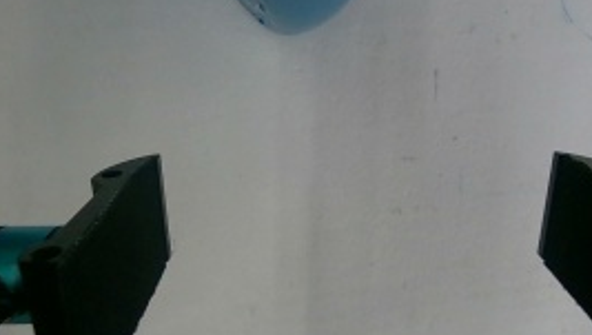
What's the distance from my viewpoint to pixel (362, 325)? 27.1 centimeters
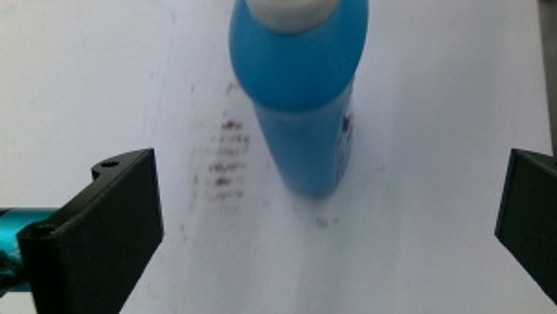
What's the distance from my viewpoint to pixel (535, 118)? 29.1 centimeters
